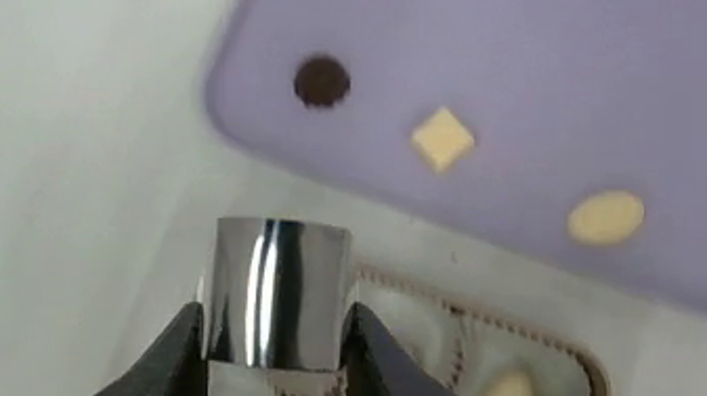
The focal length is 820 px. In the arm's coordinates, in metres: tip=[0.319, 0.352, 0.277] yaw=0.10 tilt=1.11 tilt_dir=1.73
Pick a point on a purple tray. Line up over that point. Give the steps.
Purple tray: at (636, 32)
Going straight down, the gripper lands at: (274, 326)
Gap right in the image ≈ 0.159 m
Gap up in the image ≈ 0.179 m
Image right, in the arm's axes = (cos(yaw), sin(yaw)) = (cos(0.10), sin(0.10)) = (0.995, 0.100)
Image up, in the arm's axes = (-sin(yaw), cos(yaw)) = (-0.100, 0.995)
Move = gap right * image right + gap up * image up = 0.159 * (0.995, 0.100) + 0.179 * (-0.100, 0.995) = (0.140, 0.194) m
Target = tip + move = (0.319, 0.352) + (0.140, 0.194) = (0.459, 0.546) m
Length of the move = sqrt(0.140^2 + 0.194^2) = 0.239 m
Lined up before moving (within 0.02 m)? 0.239 >= 0.02, so no
